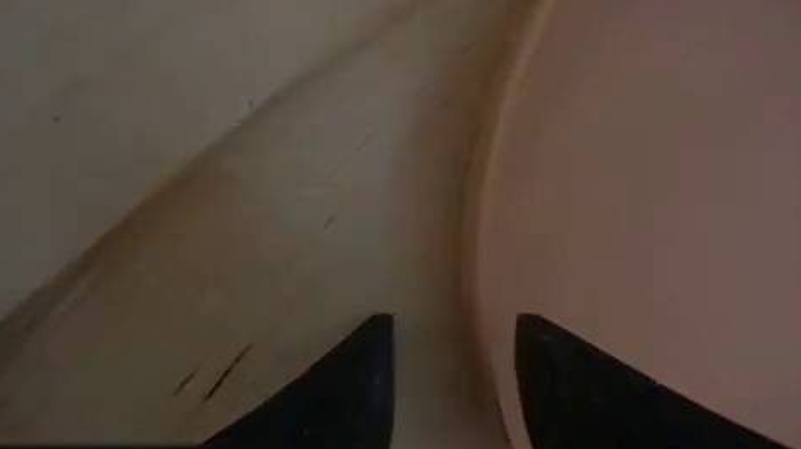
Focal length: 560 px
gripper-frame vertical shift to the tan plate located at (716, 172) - 2.3 centimeters up
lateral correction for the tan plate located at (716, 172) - right
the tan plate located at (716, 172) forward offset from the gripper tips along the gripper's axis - 5.2 centimeters
